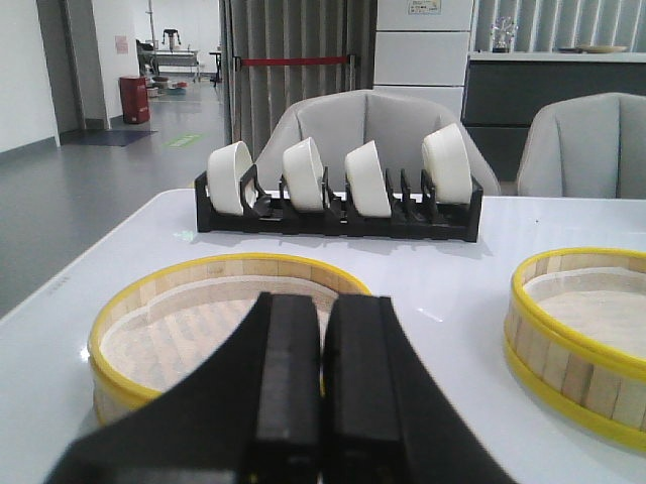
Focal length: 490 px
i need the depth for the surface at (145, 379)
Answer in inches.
It's 14.6 in away.
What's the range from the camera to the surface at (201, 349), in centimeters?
The surface at (201, 349) sits about 40.7 cm away.
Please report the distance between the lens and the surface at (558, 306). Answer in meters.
I'd estimate 0.470 m.
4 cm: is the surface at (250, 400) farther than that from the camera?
Yep
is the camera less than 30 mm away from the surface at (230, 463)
Nope
